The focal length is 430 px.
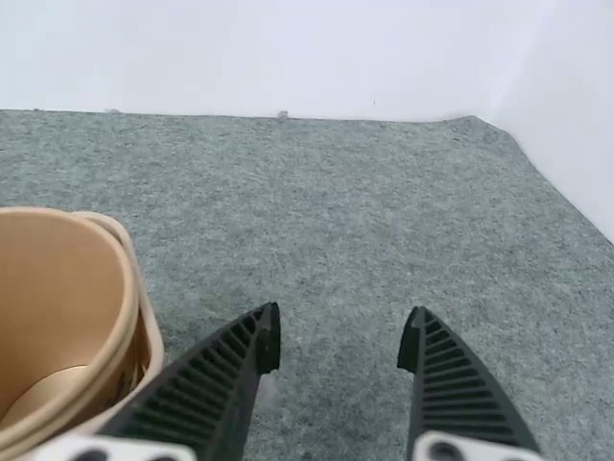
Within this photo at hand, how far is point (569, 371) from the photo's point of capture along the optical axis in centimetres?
30.9

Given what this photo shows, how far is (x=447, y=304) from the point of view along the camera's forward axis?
33.7cm

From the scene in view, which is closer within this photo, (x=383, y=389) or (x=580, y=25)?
(x=383, y=389)

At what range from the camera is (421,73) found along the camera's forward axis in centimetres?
53.9

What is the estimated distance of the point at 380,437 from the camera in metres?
0.260

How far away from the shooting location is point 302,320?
311 millimetres

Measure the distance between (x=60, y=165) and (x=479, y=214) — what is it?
0.395 m

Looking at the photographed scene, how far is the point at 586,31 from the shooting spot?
1.540 ft

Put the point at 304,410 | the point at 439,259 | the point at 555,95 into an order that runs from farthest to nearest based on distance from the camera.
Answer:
the point at 555,95, the point at 439,259, the point at 304,410

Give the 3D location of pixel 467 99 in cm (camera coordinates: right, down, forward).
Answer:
(21.9, -17.4, 57.9)

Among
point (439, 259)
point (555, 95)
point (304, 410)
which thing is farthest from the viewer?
point (555, 95)

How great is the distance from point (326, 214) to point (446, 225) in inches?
4.41

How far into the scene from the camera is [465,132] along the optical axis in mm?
534

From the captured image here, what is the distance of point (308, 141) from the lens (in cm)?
47.9

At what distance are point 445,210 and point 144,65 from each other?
347 mm

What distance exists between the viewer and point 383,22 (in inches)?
19.12

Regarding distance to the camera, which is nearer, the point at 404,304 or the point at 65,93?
the point at 404,304

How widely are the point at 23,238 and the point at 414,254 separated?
29.5cm

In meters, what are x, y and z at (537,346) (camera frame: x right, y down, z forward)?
(0.172, 0.084, 0.320)

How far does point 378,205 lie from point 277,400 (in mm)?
213

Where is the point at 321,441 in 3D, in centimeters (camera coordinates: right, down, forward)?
(1.1, 12.2, 25.5)

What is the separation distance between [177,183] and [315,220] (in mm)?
132
